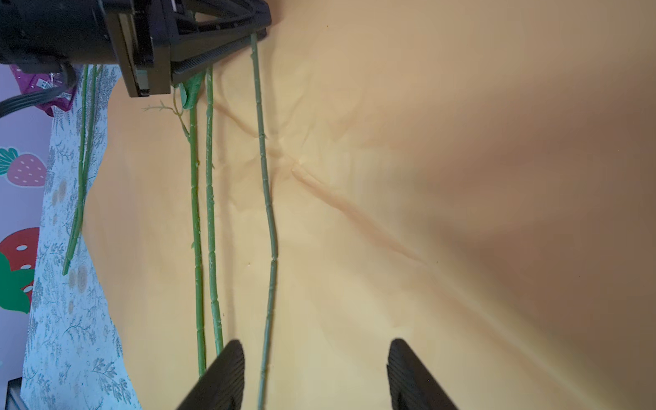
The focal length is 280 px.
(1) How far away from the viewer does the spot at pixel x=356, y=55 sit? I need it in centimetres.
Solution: Approximately 17.8 cm.
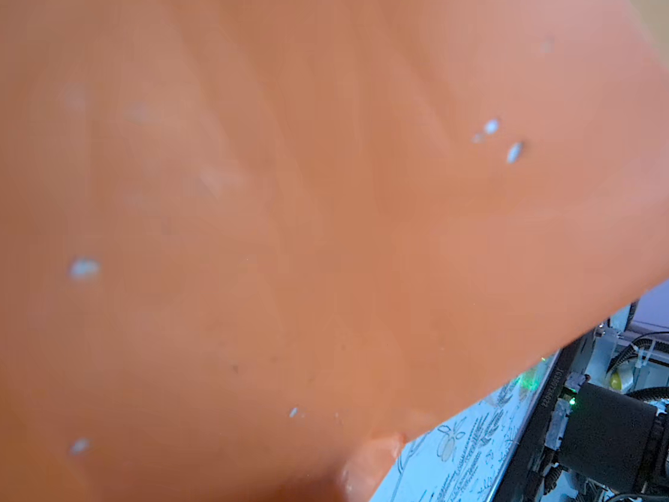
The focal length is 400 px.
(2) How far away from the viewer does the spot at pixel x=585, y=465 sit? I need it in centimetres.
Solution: Approximately 24.6 cm.
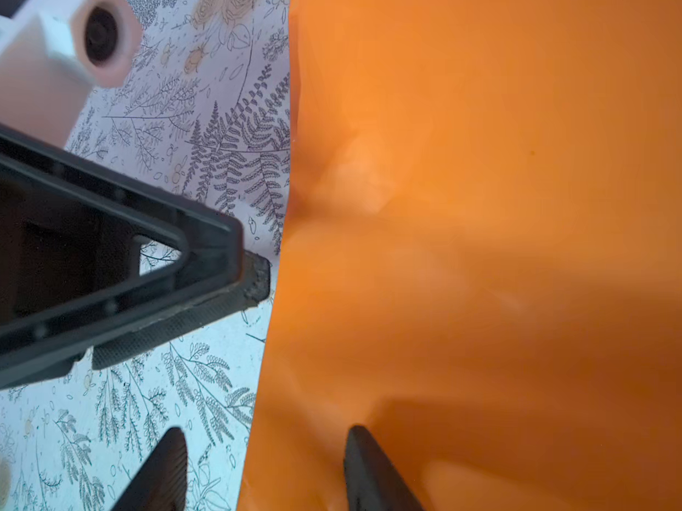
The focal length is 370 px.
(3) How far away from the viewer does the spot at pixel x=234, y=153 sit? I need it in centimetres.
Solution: Approximately 20.8 cm.
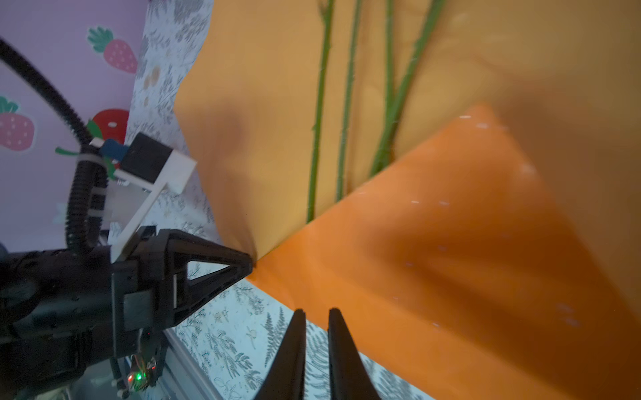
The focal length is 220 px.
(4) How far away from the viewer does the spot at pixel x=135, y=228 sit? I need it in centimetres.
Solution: Approximately 16.6 cm.
